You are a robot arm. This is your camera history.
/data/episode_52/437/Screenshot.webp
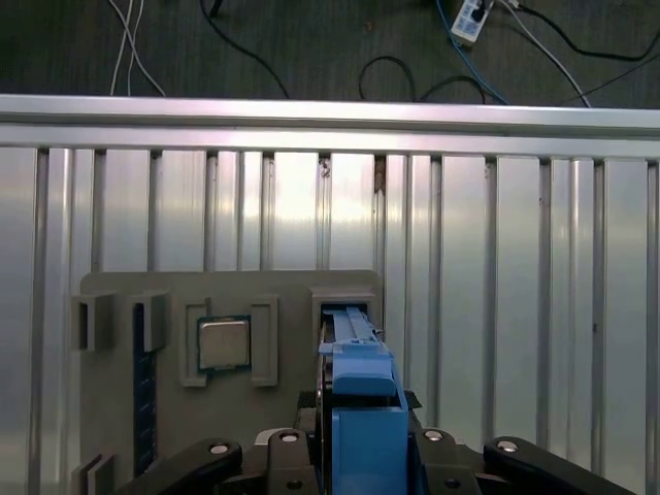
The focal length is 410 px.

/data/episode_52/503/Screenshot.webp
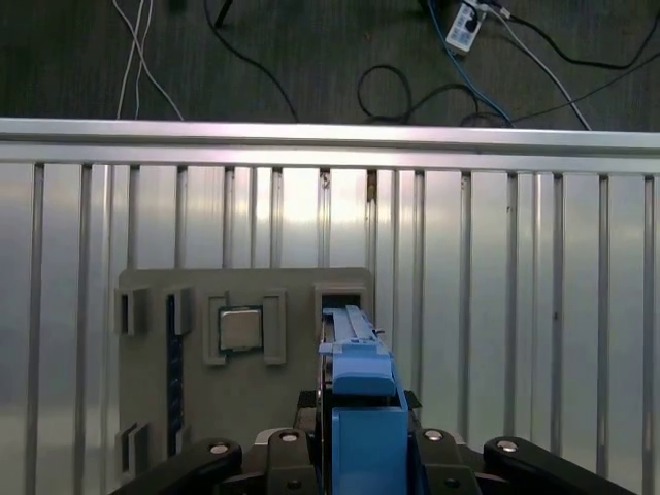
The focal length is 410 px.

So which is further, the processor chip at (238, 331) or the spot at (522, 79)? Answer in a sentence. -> As for the processor chip at (238, 331) and the spot at (522, 79), the farther away is the spot at (522, 79).
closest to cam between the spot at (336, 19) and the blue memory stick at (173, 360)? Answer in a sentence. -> Between the blue memory stick at (173, 360) and the spot at (336, 19), the nearer to the camera turns out to be the blue memory stick at (173, 360).
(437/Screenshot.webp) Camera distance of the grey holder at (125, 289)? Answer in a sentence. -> Looking through the camera, the grey holder at (125, 289) is about 11.0 in away.
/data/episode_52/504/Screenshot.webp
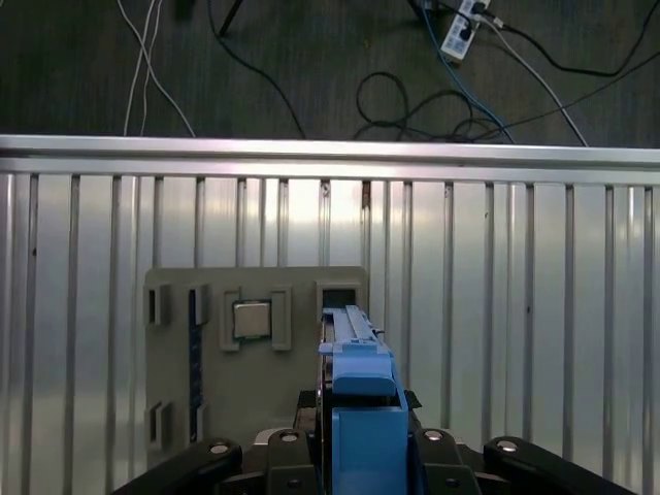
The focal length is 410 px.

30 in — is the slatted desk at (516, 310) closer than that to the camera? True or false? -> True.
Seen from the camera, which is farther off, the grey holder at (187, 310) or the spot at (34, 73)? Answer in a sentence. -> Of the grey holder at (187, 310) and the spot at (34, 73), the one sitting further away is the spot at (34, 73).
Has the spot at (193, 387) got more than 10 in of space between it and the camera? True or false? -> True.
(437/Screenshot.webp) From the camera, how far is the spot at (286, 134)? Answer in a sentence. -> The distance between the lens and the spot at (286, 134) is 11.5 in.
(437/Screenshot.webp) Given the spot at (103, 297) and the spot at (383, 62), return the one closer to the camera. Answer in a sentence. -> The spot at (103, 297) and the spot at (383, 62) differ in depth, and the closer of them is the spot at (103, 297).
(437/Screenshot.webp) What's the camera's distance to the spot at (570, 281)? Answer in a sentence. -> The spot at (570, 281) sits 11.7 in from the camera.
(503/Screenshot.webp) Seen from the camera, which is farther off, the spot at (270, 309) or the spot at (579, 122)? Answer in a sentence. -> Of the spot at (270, 309) and the spot at (579, 122), the camera is farther from the spot at (579, 122).
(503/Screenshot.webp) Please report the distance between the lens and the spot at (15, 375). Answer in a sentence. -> The camera is separated from the spot at (15, 375) by 13.3 in.
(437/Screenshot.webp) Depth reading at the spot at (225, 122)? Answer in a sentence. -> The estimated depth of the spot at (225, 122) from the camera is 11.5 in.
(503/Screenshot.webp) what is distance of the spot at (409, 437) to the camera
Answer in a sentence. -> The distance from the camera to the spot at (409, 437) is 4.7 in.
